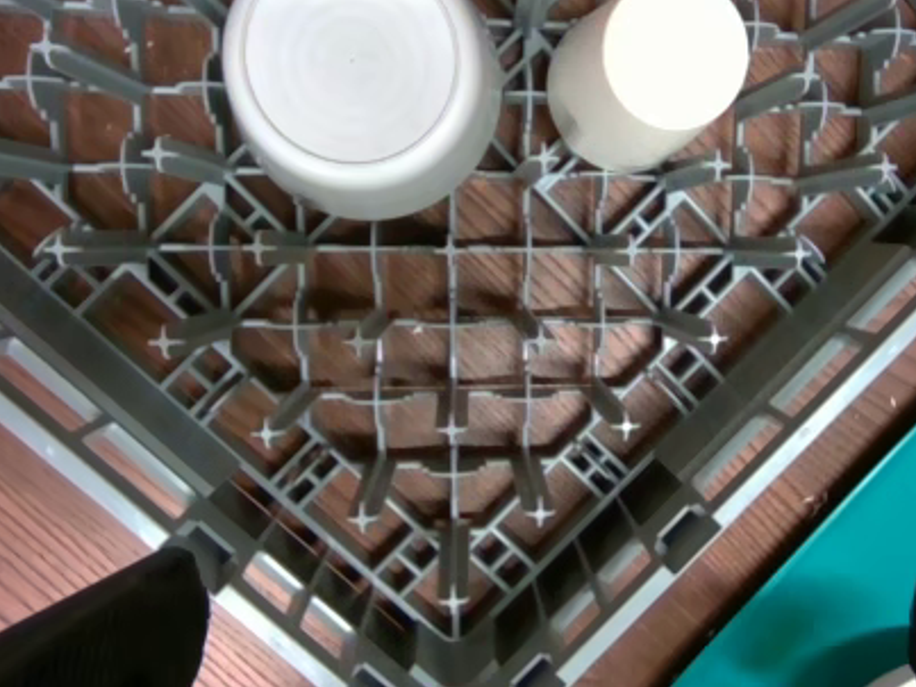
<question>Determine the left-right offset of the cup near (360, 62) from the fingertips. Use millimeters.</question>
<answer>Looks like 76 mm left.</answer>
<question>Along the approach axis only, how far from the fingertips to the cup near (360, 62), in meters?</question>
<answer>Roughly 0.226 m ahead of the tips.</answer>
